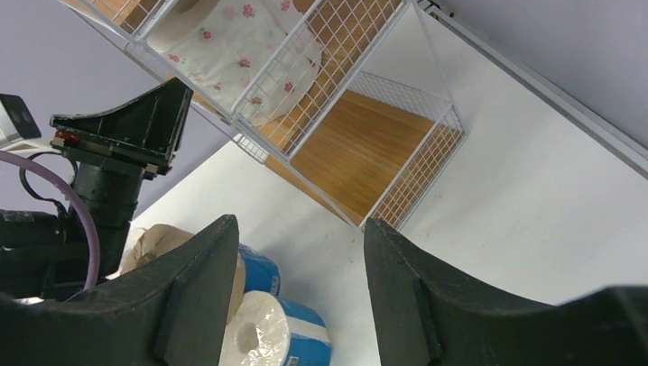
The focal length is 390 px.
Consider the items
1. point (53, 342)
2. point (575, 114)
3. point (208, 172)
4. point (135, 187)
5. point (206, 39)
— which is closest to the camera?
point (53, 342)

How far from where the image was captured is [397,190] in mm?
506

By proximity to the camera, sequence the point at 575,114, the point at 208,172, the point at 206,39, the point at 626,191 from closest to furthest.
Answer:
the point at 206,39
the point at 626,191
the point at 575,114
the point at 208,172

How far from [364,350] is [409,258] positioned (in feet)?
1.417

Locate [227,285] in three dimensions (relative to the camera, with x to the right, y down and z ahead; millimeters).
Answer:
(-32, 34, 129)

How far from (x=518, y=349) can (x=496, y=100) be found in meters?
0.558

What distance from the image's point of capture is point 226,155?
0.795 meters

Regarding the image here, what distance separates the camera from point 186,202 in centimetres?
79.6

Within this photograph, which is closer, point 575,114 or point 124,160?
point 124,160

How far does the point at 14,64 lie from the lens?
0.574 metres

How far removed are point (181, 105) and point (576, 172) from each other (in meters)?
0.435

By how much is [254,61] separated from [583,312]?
0.300m

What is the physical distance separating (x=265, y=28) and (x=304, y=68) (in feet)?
0.169

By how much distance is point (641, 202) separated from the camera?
1.358 ft

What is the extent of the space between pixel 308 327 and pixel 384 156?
266 millimetres

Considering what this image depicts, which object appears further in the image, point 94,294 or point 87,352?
point 94,294

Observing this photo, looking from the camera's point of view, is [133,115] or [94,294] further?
[133,115]

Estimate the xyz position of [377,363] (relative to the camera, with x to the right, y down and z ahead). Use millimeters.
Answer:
(64, 216, 473)

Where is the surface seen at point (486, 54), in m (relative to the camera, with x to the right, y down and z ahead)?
(0.245, -0.194, 0.595)

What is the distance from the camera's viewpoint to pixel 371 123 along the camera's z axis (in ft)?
2.063

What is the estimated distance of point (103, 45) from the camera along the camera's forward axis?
0.605 meters

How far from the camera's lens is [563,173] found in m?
0.463

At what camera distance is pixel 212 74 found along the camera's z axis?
309mm
